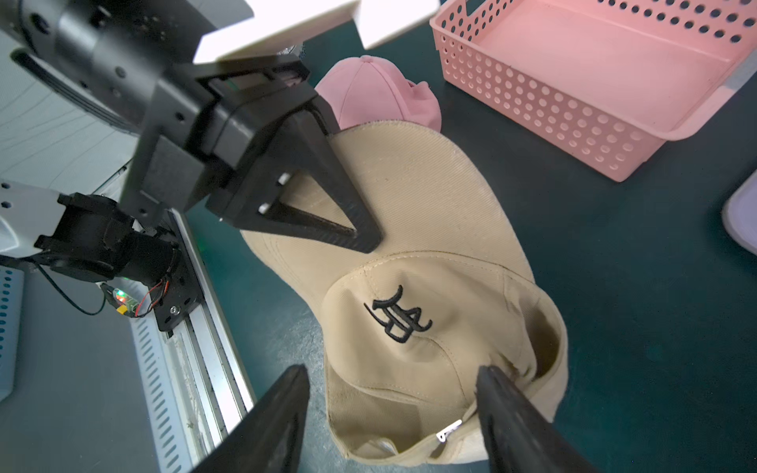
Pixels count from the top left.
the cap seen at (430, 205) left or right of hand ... Right.
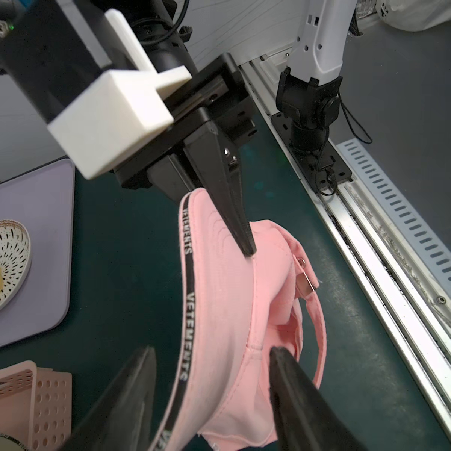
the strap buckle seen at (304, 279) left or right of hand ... Right.
